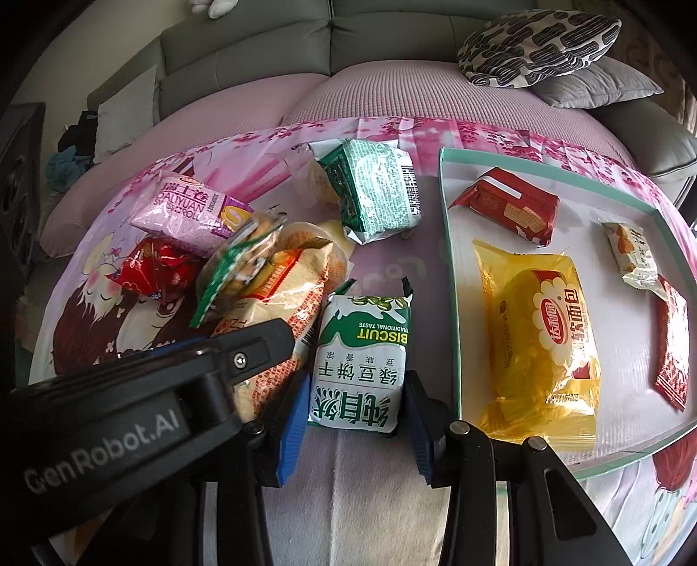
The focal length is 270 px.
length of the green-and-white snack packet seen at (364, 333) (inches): 2.3
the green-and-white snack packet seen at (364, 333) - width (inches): 1.5
